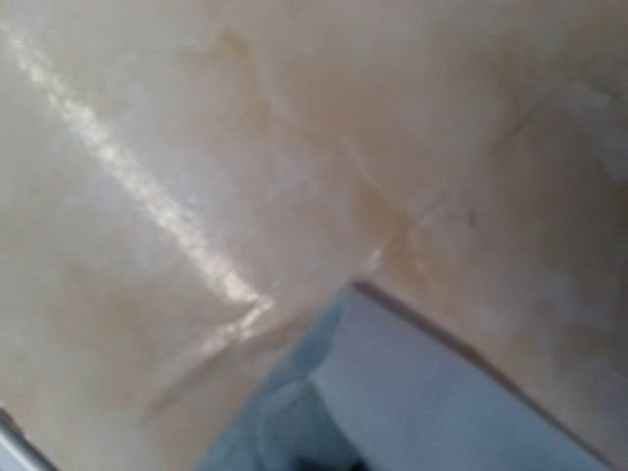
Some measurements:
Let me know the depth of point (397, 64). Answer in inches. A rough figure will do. around 3 inches
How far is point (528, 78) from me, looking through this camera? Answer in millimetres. around 79 millimetres
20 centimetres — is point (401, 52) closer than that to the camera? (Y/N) Y
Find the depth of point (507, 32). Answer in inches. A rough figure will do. around 3 inches
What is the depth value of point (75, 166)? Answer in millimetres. around 85 millimetres
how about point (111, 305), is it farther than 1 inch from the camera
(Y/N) Y
